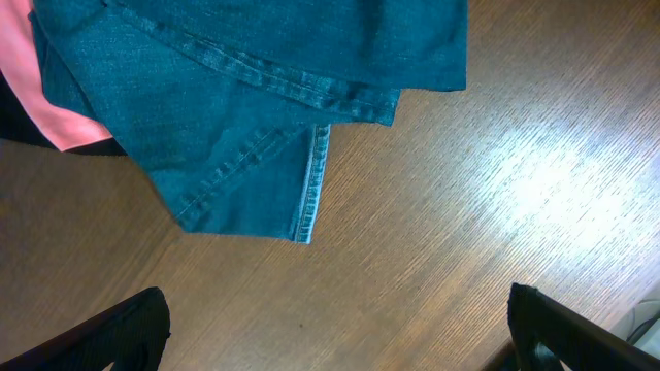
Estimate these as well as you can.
How far does the denim hem at <310, 199> sit to either side of the jaws?
Best guess: 0.6 inches left.
What's the horizontal offset of the pink garment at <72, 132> from the tool tip in this view?
Should be 7.2 inches left.
Suppose you drive the end effector forward by 10 inches. Would you still come up short of the pink garment?
No
Looking down the gripper's axis, how far ahead of the tips is the denim hem at <310, 199>?
7.2 inches ahead.
